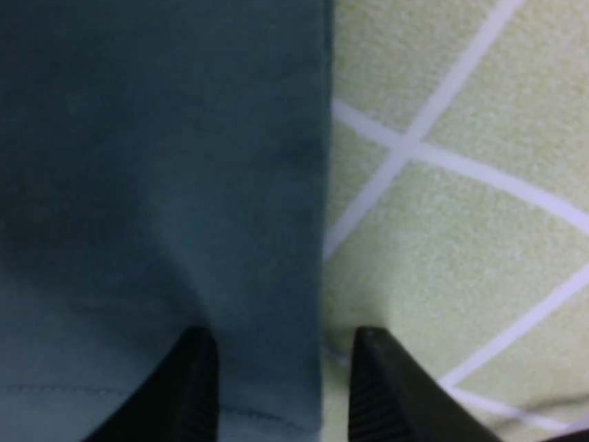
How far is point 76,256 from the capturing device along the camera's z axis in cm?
9.9

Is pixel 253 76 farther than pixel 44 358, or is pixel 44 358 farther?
pixel 44 358

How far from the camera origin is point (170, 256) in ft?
0.323

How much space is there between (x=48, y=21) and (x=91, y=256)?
0.039 metres

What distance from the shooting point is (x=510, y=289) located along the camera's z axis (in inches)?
4.16

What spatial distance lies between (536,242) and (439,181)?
0.068 ft

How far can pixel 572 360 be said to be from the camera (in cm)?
11.8

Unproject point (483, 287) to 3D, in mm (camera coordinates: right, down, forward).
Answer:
(32, 11, 105)

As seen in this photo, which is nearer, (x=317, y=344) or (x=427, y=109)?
(x=427, y=109)

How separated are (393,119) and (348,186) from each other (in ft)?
0.041

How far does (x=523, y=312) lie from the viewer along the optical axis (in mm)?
109

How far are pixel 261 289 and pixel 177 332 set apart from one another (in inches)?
0.77

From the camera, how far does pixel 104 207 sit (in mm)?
93

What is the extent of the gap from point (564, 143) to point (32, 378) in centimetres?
10.3

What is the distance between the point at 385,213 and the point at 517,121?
0.073 ft

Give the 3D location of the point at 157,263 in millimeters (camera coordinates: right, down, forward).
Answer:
(-22, 7, 100)

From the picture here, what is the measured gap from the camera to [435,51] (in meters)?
0.078

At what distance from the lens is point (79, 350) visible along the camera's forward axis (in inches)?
4.51

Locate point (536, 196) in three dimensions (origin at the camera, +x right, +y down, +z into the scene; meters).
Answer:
(0.036, -0.004, 0.093)

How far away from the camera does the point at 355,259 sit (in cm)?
10.1

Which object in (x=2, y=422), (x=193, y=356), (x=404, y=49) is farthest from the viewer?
(x=2, y=422)

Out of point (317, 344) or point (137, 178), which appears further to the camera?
point (317, 344)

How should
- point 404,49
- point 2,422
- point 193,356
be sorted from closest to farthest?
point 404,49, point 193,356, point 2,422
